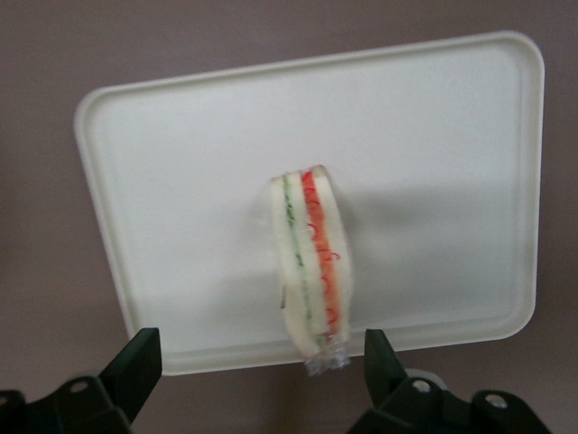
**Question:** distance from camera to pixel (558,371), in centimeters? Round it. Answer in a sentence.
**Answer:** Relative to the camera, pixel (558,371) sits at a depth of 35 centimeters.

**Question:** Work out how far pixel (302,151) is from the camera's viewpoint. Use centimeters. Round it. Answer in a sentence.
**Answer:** From the viewpoint of this photo, pixel (302,151) is 30 centimeters away.

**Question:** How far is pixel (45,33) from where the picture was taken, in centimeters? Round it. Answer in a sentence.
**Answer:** Measured from the camera, pixel (45,33) is 28 centimeters away.

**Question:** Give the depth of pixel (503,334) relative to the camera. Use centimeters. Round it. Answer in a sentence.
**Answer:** The range from the camera to pixel (503,334) is 33 centimeters.

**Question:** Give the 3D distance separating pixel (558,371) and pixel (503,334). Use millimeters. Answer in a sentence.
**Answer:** Pixel (558,371) and pixel (503,334) sit about 75 millimeters from each other.

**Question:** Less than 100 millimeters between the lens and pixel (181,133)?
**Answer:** no

